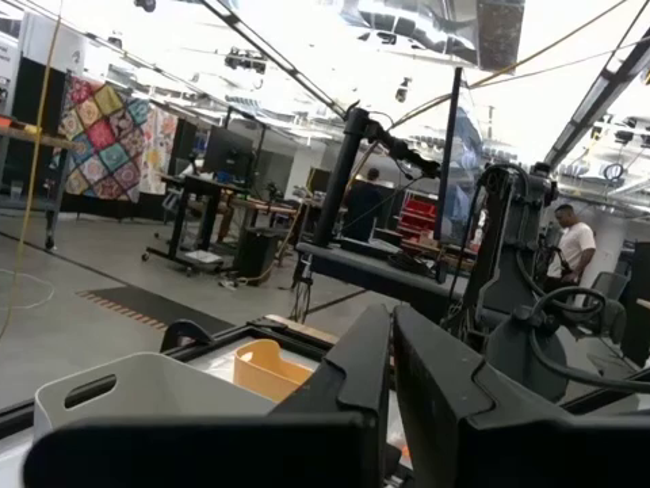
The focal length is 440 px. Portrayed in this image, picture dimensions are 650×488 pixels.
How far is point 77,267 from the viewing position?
3.792 meters

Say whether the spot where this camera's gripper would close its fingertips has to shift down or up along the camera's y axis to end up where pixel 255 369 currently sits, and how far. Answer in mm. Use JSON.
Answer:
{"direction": "down", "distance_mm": 134}

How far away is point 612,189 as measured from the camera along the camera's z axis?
4.604 meters

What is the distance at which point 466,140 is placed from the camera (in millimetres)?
1189

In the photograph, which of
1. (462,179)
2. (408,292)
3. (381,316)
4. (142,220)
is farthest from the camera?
(142,220)

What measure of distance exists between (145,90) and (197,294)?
10.389 feet

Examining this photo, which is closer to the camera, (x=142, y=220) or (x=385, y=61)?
(x=385, y=61)

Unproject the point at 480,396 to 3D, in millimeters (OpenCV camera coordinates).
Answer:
(22, 22, 61)

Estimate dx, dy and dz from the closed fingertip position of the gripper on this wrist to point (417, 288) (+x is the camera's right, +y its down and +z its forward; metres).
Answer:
(0.210, 0.087, 0.948)

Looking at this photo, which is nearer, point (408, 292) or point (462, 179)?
point (408, 292)

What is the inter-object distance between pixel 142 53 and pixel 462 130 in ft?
18.087

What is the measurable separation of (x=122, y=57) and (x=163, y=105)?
0.673 meters

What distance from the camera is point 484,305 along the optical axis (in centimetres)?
43.5

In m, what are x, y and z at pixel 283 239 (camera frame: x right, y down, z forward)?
(-0.467, -0.053, 5.111)

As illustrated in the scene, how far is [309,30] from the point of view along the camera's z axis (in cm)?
439.2

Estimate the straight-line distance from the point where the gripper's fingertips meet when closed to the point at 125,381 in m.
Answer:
0.403

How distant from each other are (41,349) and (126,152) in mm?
3789

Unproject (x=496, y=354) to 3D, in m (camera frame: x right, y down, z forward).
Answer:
(0.134, 0.086, 0.334)

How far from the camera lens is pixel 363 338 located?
3.30 inches

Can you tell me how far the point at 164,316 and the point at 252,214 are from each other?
7.103 feet

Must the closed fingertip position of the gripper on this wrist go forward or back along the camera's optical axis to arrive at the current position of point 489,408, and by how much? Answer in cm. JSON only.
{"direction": "back", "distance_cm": 5.1}

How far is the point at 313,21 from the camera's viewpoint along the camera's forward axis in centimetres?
415.8

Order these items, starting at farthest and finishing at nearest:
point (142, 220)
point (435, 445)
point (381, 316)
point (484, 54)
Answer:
point (142, 220) → point (484, 54) → point (381, 316) → point (435, 445)

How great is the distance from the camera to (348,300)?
4717mm

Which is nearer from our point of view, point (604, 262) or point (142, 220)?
point (604, 262)

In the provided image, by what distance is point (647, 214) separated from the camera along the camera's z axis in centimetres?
454.1

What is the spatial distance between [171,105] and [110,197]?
1377 millimetres
